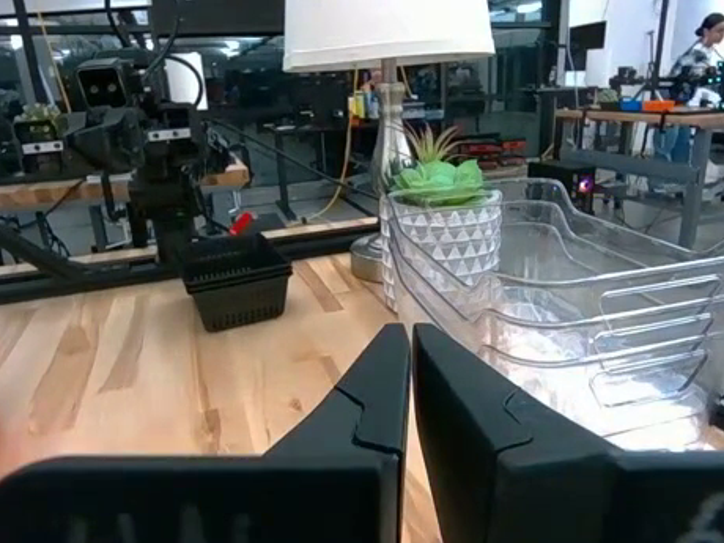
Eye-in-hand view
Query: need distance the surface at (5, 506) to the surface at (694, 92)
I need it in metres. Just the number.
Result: 4.145
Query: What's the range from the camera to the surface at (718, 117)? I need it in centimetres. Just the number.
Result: 282.3
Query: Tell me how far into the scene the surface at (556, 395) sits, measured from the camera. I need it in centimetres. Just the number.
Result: 28.4
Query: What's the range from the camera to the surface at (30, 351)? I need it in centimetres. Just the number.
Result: 53.3
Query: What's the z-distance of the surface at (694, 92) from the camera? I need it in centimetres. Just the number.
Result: 331.7
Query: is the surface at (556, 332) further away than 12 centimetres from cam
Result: yes
